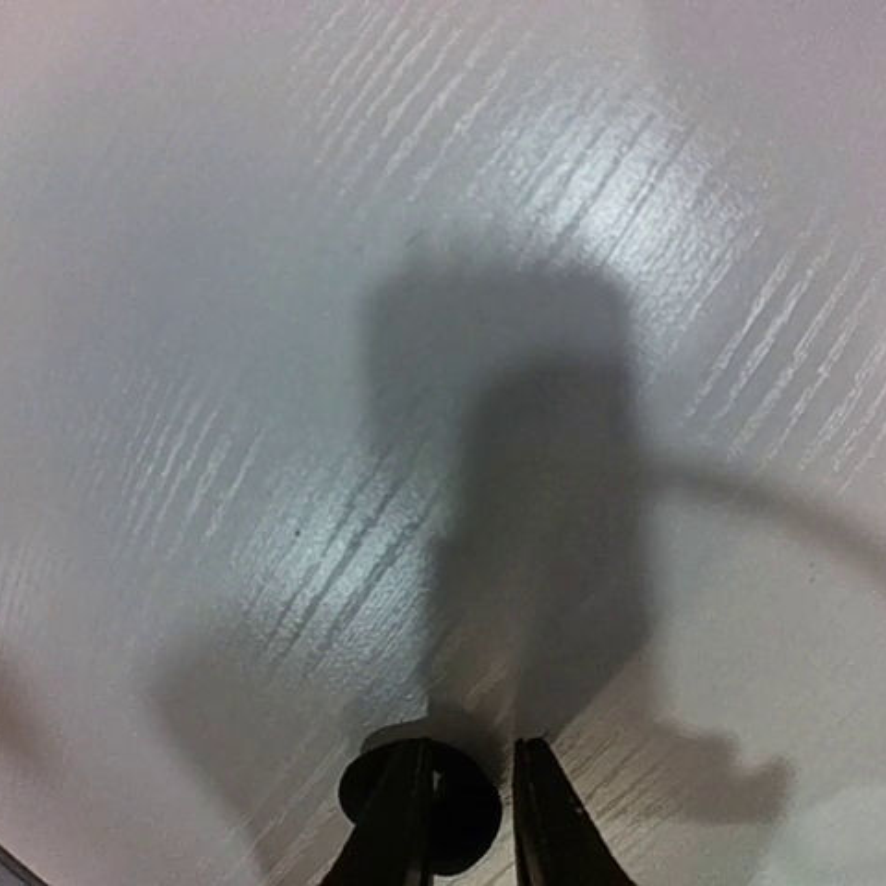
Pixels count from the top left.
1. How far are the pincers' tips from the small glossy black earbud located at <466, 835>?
0.6 inches.
